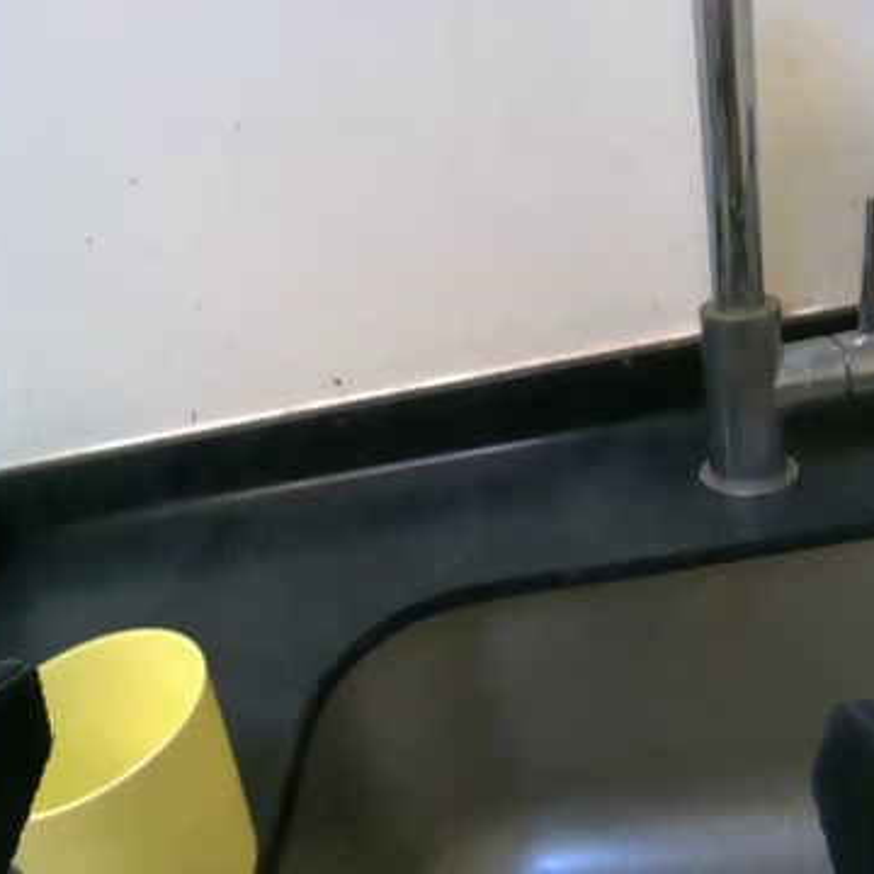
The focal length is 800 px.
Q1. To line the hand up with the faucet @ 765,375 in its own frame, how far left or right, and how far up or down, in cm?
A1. You'd move 15.3 centimetres to the right and 7.2 centimetres down.

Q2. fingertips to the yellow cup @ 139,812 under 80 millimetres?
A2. no

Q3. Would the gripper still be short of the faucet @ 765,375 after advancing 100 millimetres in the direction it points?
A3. yes

